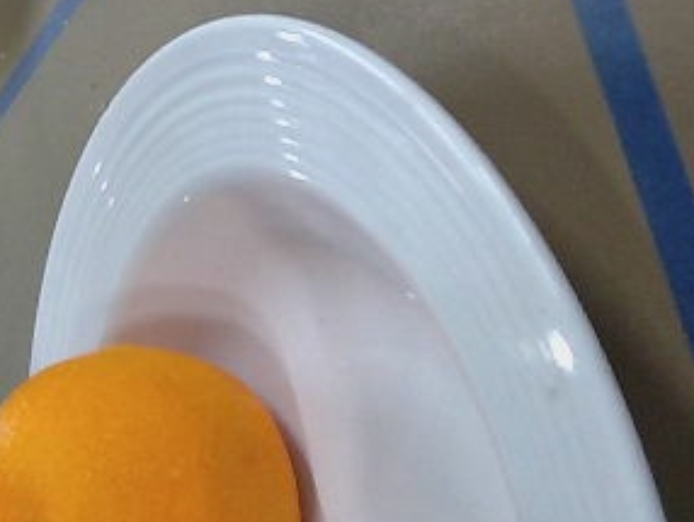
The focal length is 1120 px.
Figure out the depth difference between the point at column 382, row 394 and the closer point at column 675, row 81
48 millimetres.
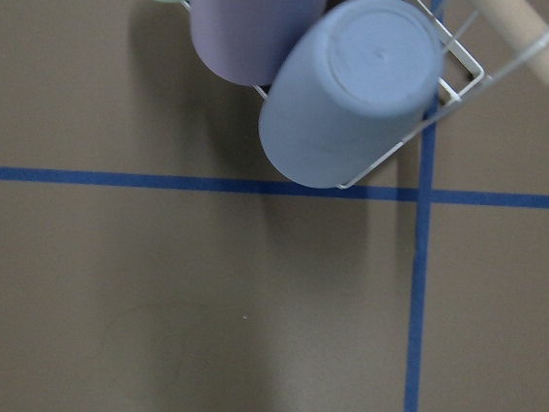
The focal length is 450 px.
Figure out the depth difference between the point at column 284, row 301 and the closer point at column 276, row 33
119 millimetres.
